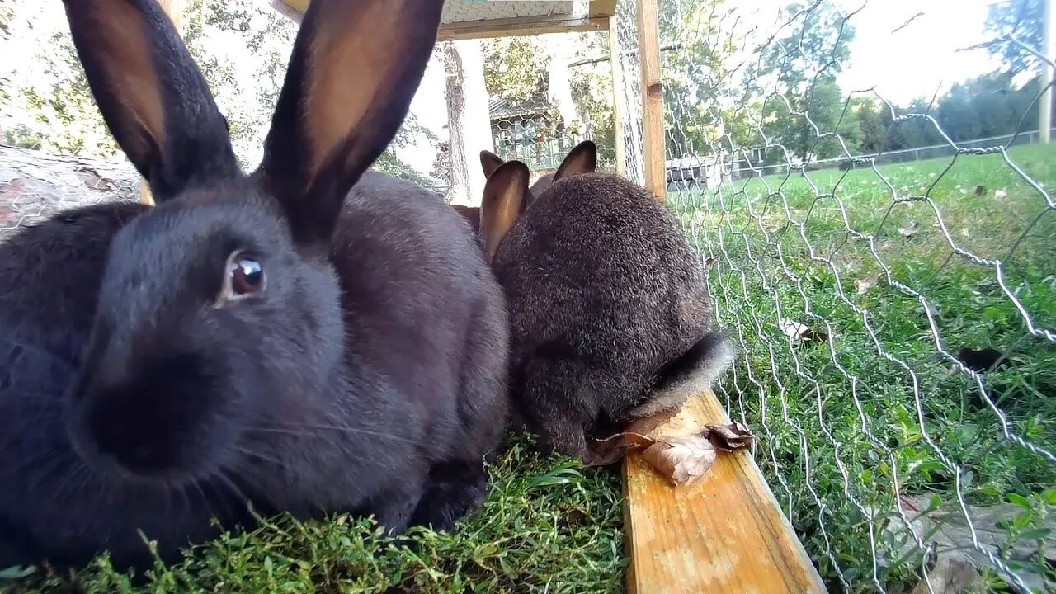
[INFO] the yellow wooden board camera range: 37.8 cm
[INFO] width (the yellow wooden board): 8.1 cm
